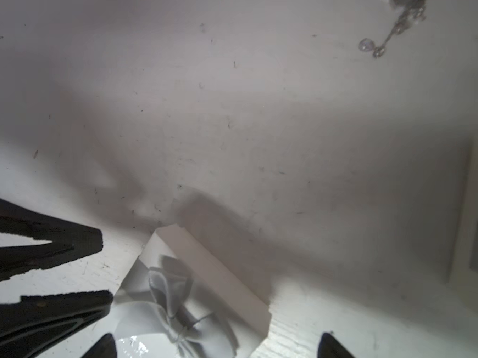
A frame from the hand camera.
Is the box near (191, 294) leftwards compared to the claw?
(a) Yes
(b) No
(a)
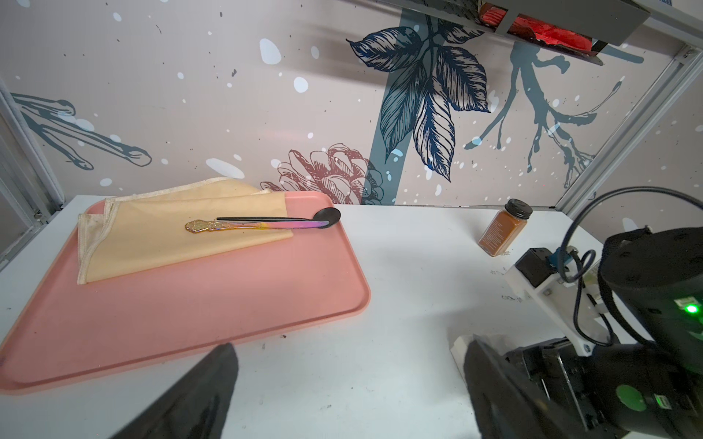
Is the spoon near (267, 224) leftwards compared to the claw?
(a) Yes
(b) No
(a)
